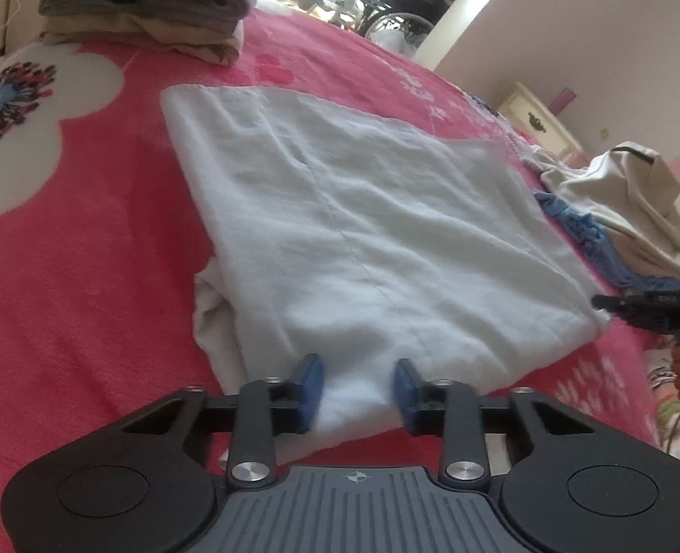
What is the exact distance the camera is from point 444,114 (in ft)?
1.789

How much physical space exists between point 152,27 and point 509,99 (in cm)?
176.1

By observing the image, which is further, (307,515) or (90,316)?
(90,316)

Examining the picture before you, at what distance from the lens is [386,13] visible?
1.672 meters

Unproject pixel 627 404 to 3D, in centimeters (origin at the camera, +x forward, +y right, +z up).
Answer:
(33.3, 36.7, -16.5)

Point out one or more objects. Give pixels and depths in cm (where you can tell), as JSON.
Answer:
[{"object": "nightstand", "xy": [541, 117], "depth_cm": 134.7}, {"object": "pink flowered bedspread", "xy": [90, 263], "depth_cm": 14.5}, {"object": "white garment", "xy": [357, 234]}, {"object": "blue garment", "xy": [585, 234], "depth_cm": 55.5}]

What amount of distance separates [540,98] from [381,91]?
1.586 meters

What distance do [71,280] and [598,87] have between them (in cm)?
220.8

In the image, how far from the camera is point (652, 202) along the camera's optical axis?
1.770 feet

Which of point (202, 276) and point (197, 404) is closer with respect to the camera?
point (197, 404)

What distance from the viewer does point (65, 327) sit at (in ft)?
0.405

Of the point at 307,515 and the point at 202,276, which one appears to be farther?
the point at 202,276

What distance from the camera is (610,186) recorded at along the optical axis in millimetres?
583

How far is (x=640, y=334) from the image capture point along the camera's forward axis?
0.528m

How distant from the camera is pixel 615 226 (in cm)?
53.9

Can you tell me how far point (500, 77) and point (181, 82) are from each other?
1.801 metres

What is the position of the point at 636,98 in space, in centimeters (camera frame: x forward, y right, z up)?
(117.7, 146.5, 90.5)

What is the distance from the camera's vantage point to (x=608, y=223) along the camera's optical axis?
0.548 meters
